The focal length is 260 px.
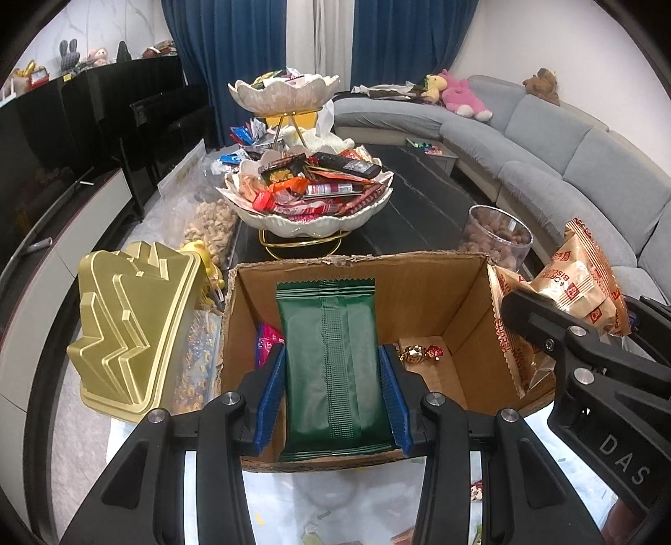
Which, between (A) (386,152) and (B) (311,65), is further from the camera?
(B) (311,65)

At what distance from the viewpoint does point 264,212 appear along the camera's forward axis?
1.132 ft

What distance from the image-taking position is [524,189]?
0.815 metres

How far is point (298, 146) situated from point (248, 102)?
0.571 feet

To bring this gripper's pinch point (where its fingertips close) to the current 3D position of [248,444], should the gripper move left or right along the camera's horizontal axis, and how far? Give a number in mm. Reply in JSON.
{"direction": "left", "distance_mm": 24}

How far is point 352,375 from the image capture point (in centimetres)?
11.0

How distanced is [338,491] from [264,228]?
1.103 feet

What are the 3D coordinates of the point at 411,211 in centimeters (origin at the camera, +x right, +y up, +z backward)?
(17.3, 16.0, -53.0)

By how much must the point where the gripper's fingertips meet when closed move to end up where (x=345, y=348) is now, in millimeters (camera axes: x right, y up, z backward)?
(6, 5, 13)

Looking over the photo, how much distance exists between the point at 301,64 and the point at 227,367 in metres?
2.445

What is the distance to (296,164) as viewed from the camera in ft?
1.406

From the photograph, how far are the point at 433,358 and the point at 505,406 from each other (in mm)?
108

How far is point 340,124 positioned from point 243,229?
139.6 cm

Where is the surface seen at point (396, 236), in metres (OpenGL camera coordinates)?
(0.119, 0.091, -0.469)

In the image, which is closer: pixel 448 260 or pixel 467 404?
pixel 448 260

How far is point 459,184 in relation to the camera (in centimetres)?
151.0

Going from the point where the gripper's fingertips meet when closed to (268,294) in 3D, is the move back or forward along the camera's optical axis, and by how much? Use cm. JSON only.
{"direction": "forward", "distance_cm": 8.6}

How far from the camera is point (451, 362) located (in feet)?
0.940

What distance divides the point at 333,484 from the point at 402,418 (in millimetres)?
208

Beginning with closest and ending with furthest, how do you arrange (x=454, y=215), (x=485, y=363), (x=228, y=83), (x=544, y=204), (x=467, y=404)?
(x=485, y=363) → (x=467, y=404) → (x=454, y=215) → (x=544, y=204) → (x=228, y=83)

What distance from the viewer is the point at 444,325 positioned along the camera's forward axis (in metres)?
0.293

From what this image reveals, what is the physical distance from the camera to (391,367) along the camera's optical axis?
0.098 metres

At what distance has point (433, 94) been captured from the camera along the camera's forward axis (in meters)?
1.638

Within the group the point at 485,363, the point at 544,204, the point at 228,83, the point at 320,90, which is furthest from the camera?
the point at 228,83

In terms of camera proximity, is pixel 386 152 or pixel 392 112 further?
pixel 392 112

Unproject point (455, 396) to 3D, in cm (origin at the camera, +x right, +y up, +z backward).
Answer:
(14.4, -13.1, -25.8)

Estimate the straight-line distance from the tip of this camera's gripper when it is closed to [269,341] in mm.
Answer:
122
